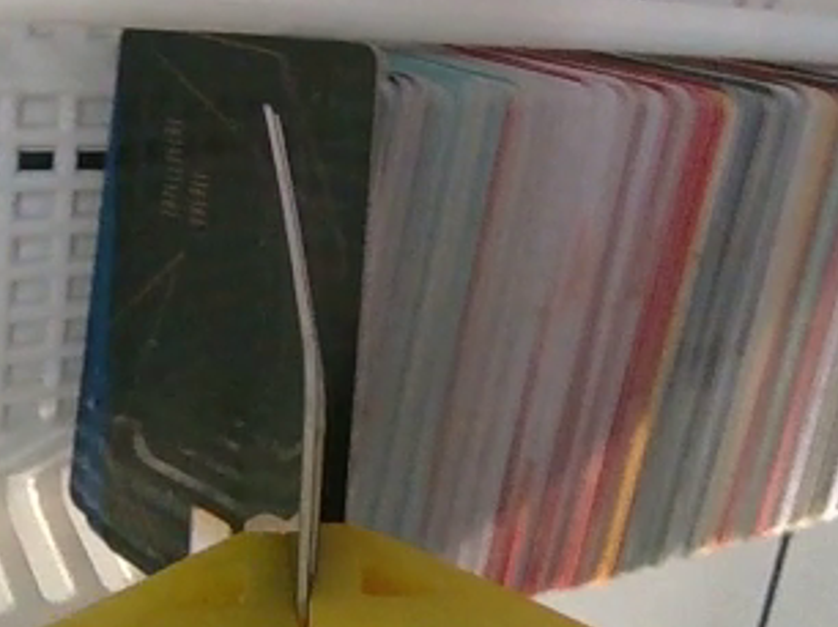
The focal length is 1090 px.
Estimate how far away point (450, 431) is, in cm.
15.3
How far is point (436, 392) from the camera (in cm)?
14.9
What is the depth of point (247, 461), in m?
0.128
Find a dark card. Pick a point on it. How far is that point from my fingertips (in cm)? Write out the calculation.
Where the fingertips would meet: at (297, 591), depth ≈ 9.3 cm
Dark card: at (193, 318), depth ≈ 13.9 cm
Ahead = object depth - fingertip depth = 13.9 - 9.3 = 4.6 cm
Right of the fingertips ≈ -1.2 cm
Down from the fingertips ≈ -1.8 cm
Total distance = √(ahead² + right² + down²) = √(4.6² + (-1.2)² + (-1.8)²) = 5.1 cm
